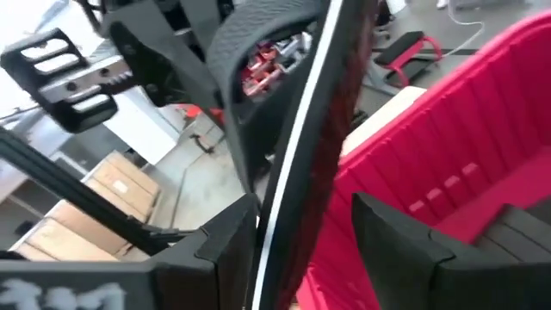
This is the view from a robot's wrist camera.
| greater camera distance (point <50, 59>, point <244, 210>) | point <50, 59> |
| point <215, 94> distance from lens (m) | 0.132 |
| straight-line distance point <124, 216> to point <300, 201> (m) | 0.588 |
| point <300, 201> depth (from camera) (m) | 0.096 |
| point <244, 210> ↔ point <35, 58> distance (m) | 0.159 |
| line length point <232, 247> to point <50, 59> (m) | 0.174 |
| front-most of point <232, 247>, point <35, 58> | point <232, 247> |
